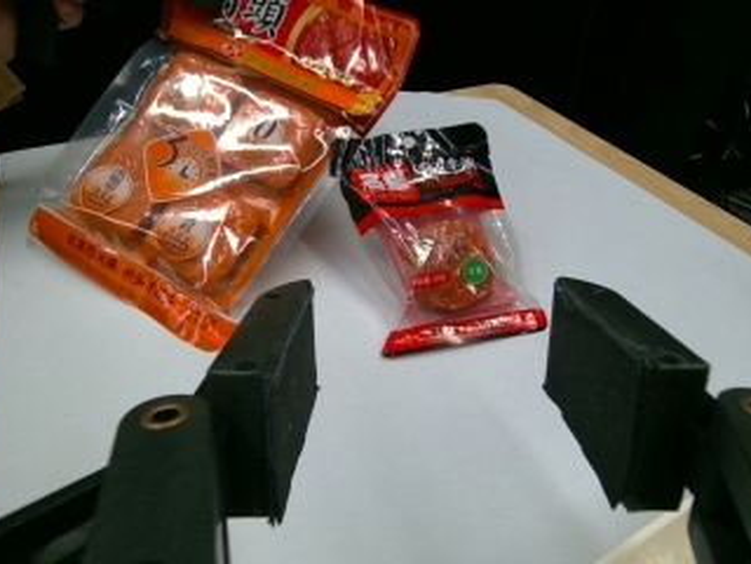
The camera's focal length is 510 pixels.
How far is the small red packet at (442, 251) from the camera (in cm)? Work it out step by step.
True size: about 14.4 cm
Edge pixels: (411, 130), (466, 341)
Size in the image = sqrt((466 - 411)^2 + (341 - 130)^2) = 218 px
Depth = focal length * true size / size in the image = 510 * 14.4 / 218 = 33.7 cm
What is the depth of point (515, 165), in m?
0.482
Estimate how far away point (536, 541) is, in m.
0.226
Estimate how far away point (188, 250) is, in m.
0.324
